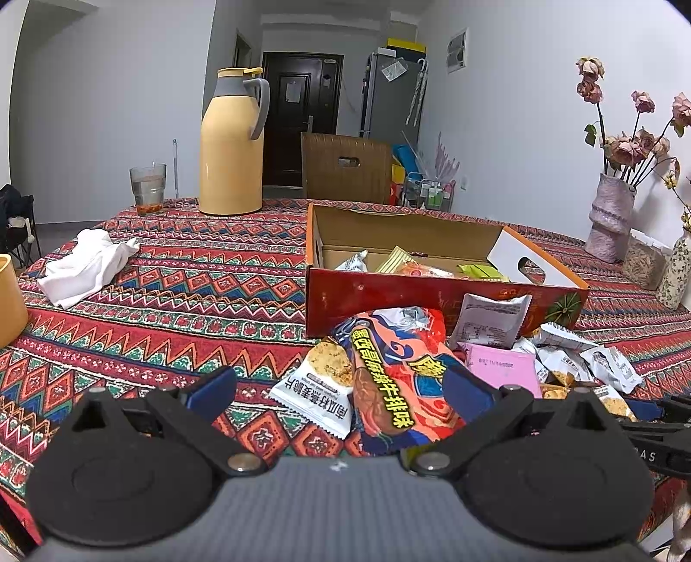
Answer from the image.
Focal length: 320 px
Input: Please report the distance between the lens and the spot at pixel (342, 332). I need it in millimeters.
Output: I'd estimate 245 millimeters.
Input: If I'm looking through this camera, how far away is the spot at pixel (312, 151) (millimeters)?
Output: It's 1175 millimeters away.
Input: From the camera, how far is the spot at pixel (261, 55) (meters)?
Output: Its depth is about 3.719 meters.
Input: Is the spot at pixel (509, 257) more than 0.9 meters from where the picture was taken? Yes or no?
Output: no
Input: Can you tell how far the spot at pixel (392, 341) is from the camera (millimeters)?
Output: The depth is 220 millimeters.
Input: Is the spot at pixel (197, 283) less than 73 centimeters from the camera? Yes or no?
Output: yes
